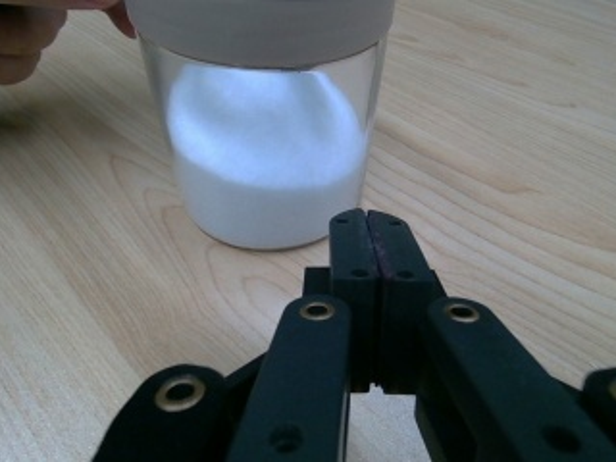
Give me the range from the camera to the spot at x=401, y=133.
Somewhere near 218 millimetres.
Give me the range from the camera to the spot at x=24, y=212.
Somewhere near 173 millimetres.
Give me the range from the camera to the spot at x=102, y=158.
Somewhere near 198 millimetres.
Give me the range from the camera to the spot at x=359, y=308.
Somewhere near 78 millimetres.
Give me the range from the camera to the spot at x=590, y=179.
Somewhere near 197 millimetres.
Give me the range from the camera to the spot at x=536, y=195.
Somewhere near 188 millimetres.
